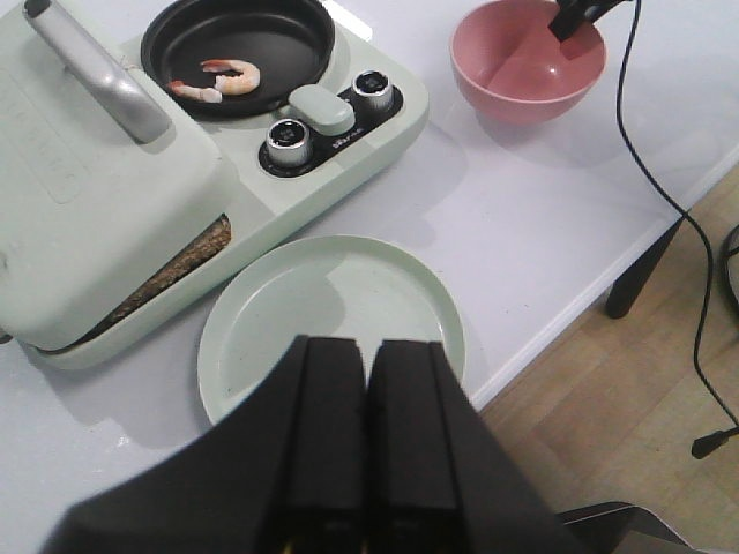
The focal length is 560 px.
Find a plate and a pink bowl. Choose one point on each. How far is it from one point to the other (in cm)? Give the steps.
Plate: pixel (360, 289), depth: about 43.1 cm
Pink bowl: pixel (520, 75), depth: about 54.1 cm
Offset in the image plane: about 24.7 cm
Depth offset = 54.1 - 43.1 = 11.0 cm
Distance = sqrt(offset in the image plane^2 + depth offset^2) = sqrt(24.7^2 + 11.0^2) = 27.0 cm
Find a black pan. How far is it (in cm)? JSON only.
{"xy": [281, 35], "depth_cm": 52.7}
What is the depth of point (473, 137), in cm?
52.2
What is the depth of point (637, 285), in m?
1.143
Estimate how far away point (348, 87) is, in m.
0.479
